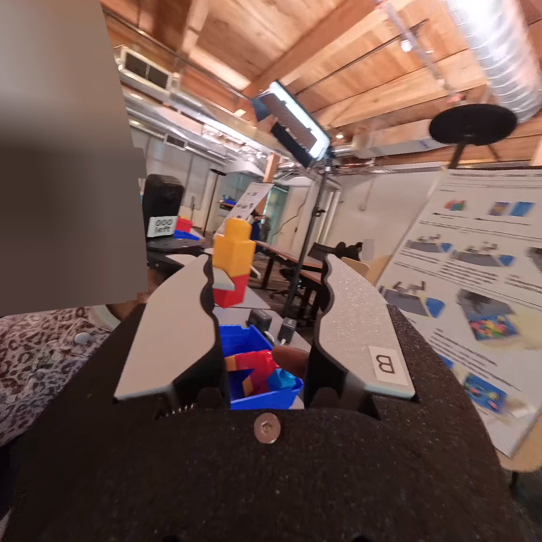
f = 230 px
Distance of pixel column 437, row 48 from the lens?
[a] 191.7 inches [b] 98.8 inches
[b] 98.8 inches

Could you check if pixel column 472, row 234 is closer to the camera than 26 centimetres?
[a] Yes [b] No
[b] No

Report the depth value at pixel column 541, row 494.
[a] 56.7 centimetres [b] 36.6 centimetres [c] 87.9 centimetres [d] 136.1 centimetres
[d] 136.1 centimetres

